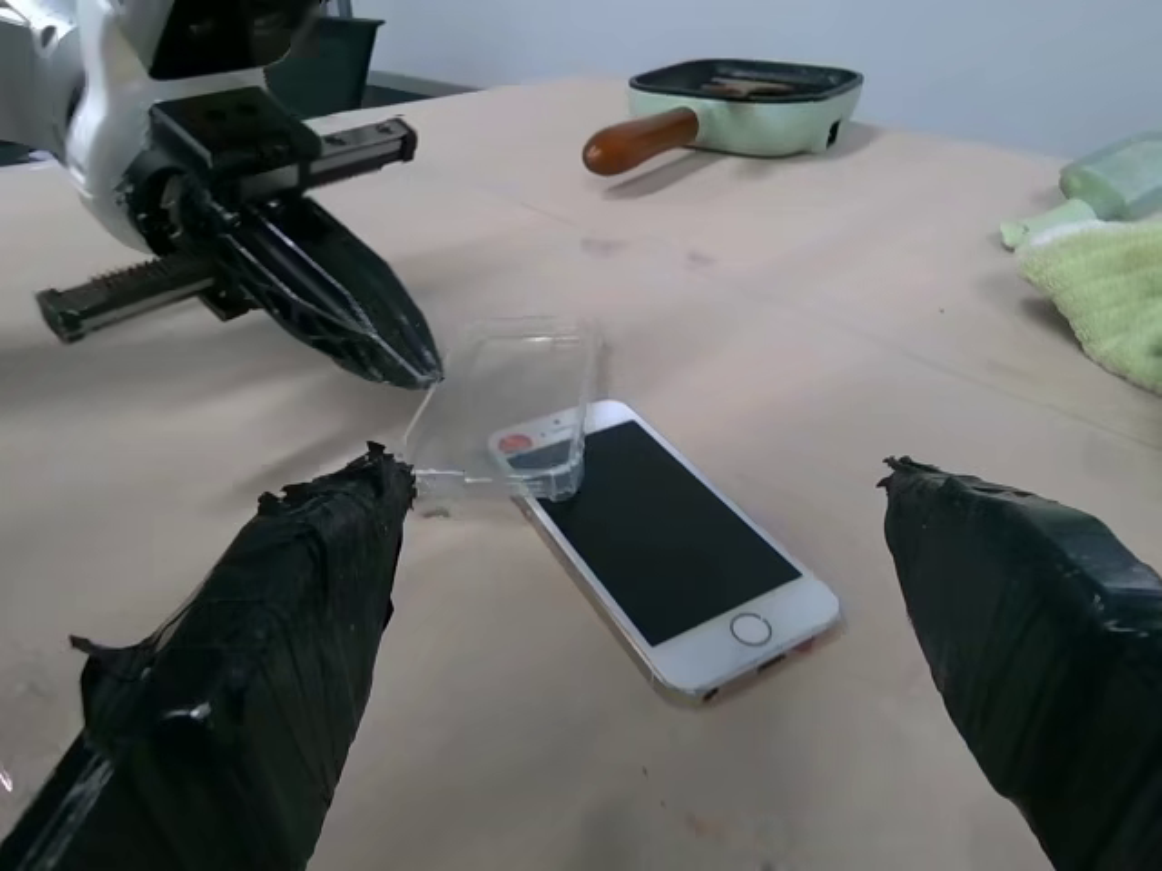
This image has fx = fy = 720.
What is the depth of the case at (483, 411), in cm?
26.3
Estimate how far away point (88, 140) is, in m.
0.197
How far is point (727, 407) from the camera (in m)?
0.259
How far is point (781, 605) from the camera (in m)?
0.181
